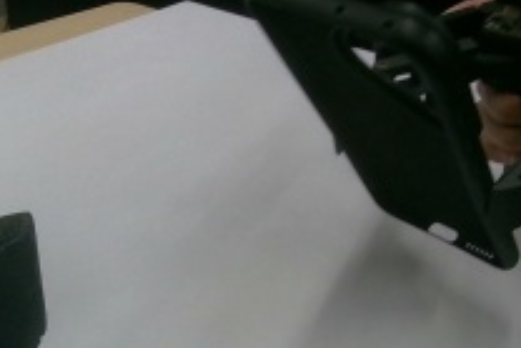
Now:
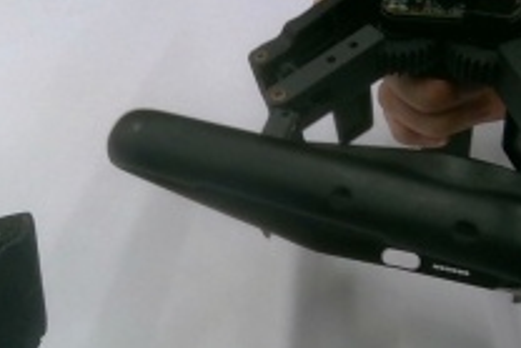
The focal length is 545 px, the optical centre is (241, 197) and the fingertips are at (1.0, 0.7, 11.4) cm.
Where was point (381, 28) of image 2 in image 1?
[478, 41]
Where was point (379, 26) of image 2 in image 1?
[477, 40]
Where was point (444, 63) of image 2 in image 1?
[519, 80]
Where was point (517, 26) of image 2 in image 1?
out of view
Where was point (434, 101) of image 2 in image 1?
[508, 113]
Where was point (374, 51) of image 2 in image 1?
[467, 55]
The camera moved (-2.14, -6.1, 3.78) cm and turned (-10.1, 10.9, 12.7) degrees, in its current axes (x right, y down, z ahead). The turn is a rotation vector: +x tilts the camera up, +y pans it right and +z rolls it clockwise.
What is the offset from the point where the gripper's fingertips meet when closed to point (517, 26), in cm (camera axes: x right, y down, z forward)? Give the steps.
In image 1: out of view, so can't triangulate
Depth by eye ≈ 18.1 cm
Right of the camera = (x - centre x) × depth / focal length = (517 - 241) × 18.1 / 545 = 9.2 cm
Down from the camera = (y - centre y) × depth / focal length = (26 - 197) × 18.1 / 545 = -5.7 cm
From the fingertips = (right, down, depth) - fingertips = (9.2, -5.7, 18.1) - (1.0, 0.7, 11.4) = (8.2, -6.4, 6.7) cm
Would closing now pinch that exact spot? no
